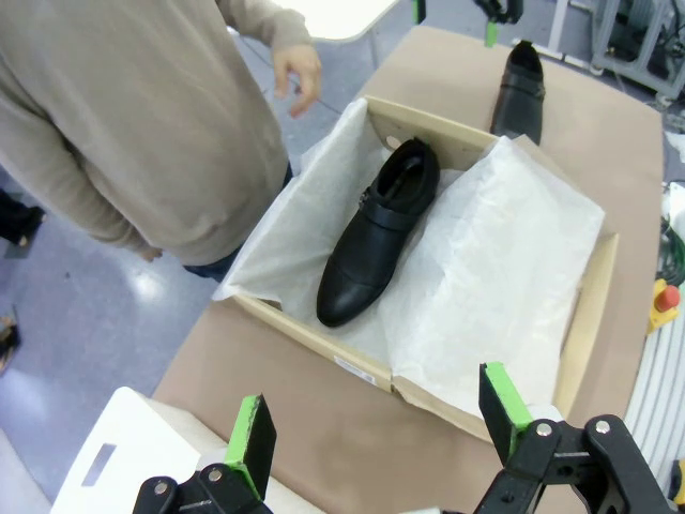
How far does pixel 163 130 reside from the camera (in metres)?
0.484

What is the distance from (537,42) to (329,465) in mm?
2612

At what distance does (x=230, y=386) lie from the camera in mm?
498

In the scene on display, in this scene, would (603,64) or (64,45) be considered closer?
(64,45)

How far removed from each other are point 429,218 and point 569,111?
1.376ft

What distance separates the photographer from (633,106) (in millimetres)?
605

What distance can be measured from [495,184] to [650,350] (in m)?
0.453

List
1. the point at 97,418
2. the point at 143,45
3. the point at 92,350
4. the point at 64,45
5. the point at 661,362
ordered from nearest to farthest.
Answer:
the point at 64,45
the point at 143,45
the point at 661,362
the point at 97,418
the point at 92,350

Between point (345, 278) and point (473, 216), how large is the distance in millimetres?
175

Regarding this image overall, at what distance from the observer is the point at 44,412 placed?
154.2 cm

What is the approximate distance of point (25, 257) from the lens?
2.001m

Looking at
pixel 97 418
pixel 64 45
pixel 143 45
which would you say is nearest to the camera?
pixel 64 45

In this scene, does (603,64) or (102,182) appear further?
(603,64)

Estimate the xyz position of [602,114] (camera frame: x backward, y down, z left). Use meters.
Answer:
(-0.604, -0.292, -0.508)

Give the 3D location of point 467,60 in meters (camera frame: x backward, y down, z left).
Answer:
(-0.702, -0.419, -0.257)

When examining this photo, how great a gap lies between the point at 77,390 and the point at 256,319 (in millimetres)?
1692

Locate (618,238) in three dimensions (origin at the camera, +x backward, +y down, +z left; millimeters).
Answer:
(-458, -36, -393)

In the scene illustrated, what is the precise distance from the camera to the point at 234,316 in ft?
1.768

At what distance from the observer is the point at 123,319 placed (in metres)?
1.682

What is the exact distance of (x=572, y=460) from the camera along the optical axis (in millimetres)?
77

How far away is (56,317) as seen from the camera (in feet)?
5.796

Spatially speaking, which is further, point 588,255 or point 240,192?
point 240,192

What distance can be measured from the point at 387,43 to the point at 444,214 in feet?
6.799
